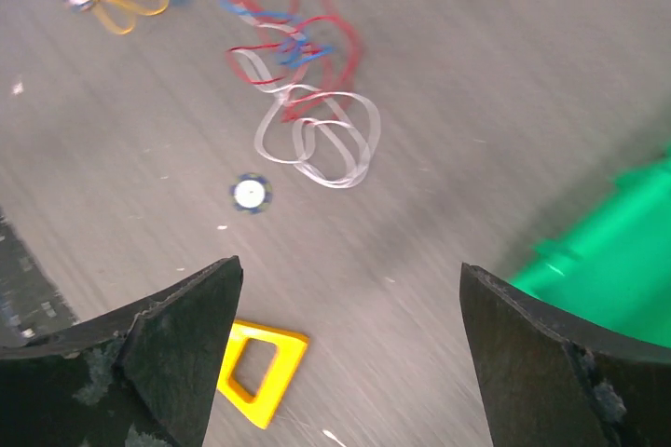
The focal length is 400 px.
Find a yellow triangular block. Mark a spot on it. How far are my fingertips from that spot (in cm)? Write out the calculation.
Where the fingertips would meet: at (348, 270), depth ≈ 14.9 cm
Yellow triangular block: at (256, 405), depth ≈ 38.5 cm
Ahead = object depth - fingertip depth = 38.5 - 14.9 = 23.6 cm
Right of the fingertips ≈ -9.2 cm
Down from the fingertips ≈ 15.7 cm
Straight-line distance = √(ahead² + right² + down²) = √(23.6² + (-9.2)² + 15.7²) = 29.8 cm
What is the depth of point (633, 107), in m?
0.354
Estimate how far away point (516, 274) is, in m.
0.368
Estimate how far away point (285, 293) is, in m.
0.397
